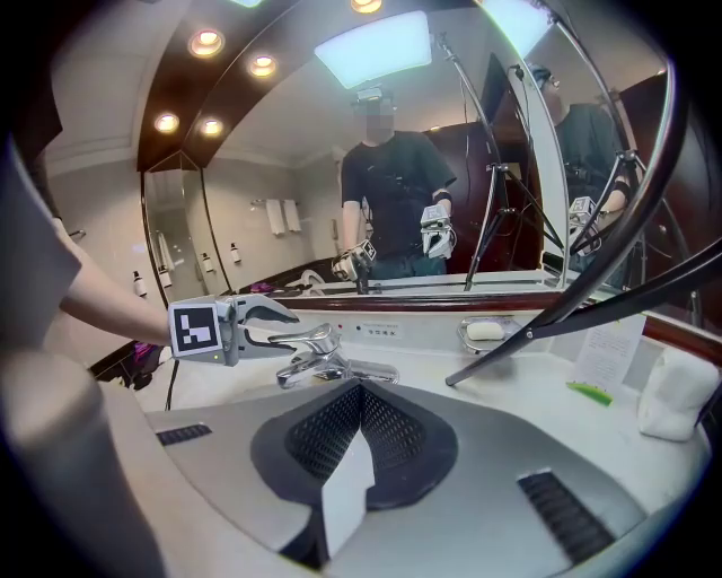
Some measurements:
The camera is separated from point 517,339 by 125 mm.
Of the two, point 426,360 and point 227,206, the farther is point 227,206.
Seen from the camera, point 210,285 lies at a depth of 1139 mm.
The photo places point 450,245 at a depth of 535 mm.
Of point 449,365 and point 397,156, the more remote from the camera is point 397,156.
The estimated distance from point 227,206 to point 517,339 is 1890 mm.
